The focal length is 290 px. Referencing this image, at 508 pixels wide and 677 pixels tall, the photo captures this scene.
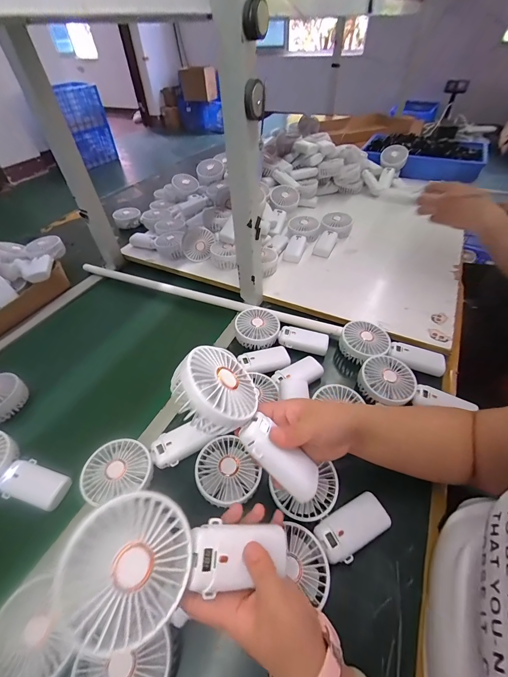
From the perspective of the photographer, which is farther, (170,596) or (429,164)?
(429,164)

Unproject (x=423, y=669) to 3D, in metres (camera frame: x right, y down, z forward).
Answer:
(0.170, 0.331, 0.306)

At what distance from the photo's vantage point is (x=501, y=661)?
0.685 ft

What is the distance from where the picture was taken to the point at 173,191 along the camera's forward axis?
0.941 m

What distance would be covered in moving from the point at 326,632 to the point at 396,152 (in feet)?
3.886

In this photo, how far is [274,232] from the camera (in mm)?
795

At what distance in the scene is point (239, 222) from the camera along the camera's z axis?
1.665ft

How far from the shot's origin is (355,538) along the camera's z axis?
0.358 m

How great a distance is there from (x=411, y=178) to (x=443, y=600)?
1.145 m

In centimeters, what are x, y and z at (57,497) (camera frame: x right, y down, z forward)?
(-27.4, 22.2, 41.6)

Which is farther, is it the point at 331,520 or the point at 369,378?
the point at 369,378

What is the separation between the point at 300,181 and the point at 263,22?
1.928ft

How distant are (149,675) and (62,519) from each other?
0.415 m

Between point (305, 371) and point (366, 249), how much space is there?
0.433 metres

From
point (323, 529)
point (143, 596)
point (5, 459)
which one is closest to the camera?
point (143, 596)

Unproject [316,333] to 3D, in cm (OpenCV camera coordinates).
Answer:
(12.4, -1.2, 57.6)

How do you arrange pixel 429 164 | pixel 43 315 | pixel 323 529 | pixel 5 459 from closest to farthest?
pixel 323 529 < pixel 5 459 < pixel 43 315 < pixel 429 164

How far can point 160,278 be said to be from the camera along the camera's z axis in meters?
0.731

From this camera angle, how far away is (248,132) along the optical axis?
40.4 cm

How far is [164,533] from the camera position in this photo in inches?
8.91

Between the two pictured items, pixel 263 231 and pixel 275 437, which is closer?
pixel 275 437

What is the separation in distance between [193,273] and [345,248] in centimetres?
40.6

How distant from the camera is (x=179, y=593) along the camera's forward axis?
21.7 centimetres
